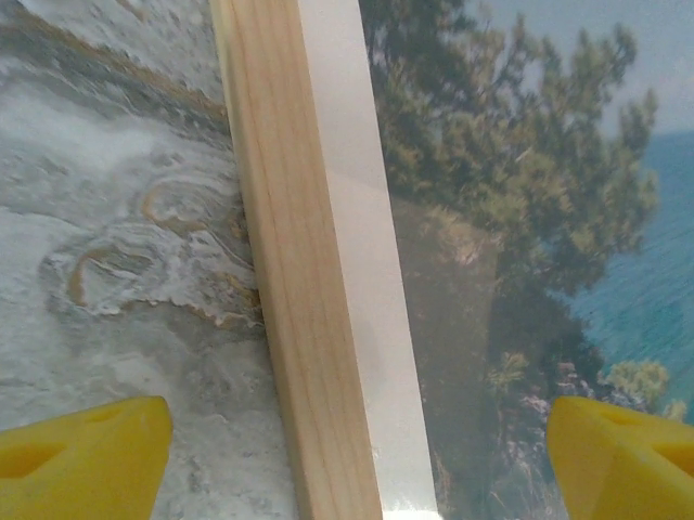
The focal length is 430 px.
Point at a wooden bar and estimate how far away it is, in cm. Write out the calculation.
Position in the image: (261, 49)
Edges: (255, 266), (337, 252)
Apparent size = √((337 − 255)² + (266 − 252)²) = 83 px
True size ≈ 2.3 cm
Depth = focal length × true size / apparent size = 430 × 2.3 / 83 = 11.9 cm
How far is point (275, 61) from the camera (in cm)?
11.6
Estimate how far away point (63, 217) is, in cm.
10.5
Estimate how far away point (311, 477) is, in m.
0.12
